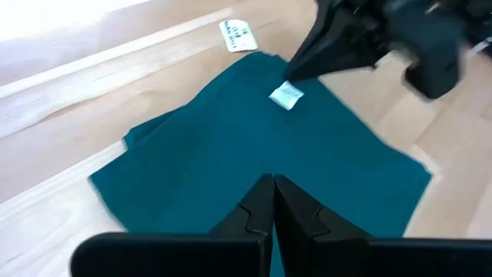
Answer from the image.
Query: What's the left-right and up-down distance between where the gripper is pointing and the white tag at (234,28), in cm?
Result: 2.8 cm left and 8.2 cm up
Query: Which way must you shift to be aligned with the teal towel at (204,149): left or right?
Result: Left
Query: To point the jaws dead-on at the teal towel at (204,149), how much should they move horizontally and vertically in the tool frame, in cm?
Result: 5.1 cm left and 2.9 cm down
